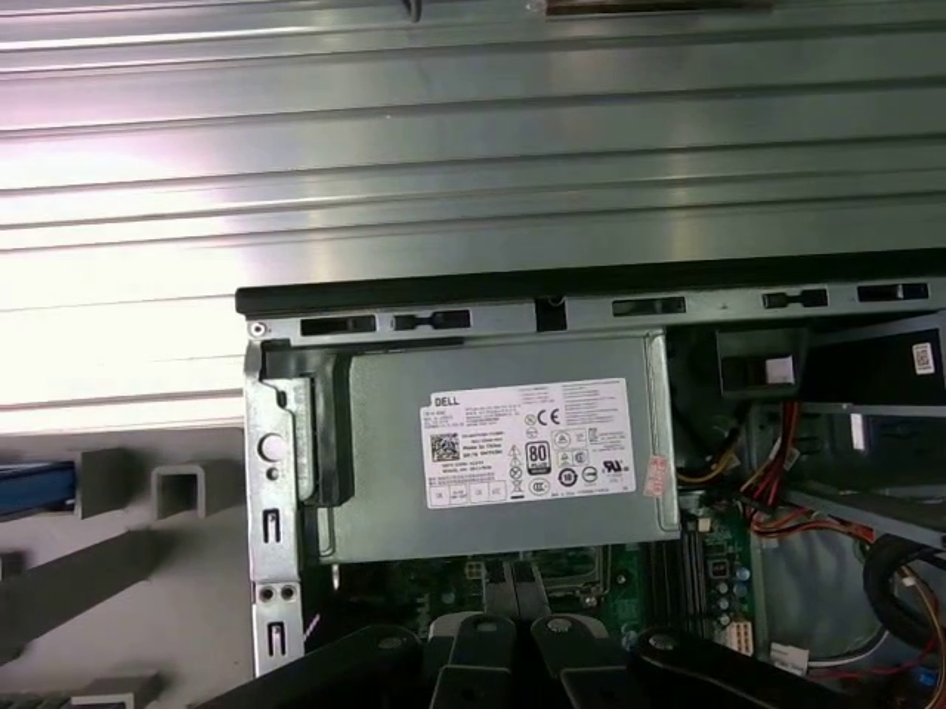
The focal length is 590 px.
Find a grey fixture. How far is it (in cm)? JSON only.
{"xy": [179, 489], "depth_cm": 34.1}
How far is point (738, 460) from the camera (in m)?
0.35
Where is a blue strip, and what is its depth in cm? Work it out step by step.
Pixel: (33, 489)
Opposite edges: (33, 463), (40, 512)
Span in pixels = √((40 − 33)² + (512 − 463)²) = 49 px
Physical span ≈ 2.6 cm
Distance = focal length × physical span / span in pixels = 590 × 2.6 / 49 = 31.3 cm
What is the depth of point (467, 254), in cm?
38.2
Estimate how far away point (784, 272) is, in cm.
21.2
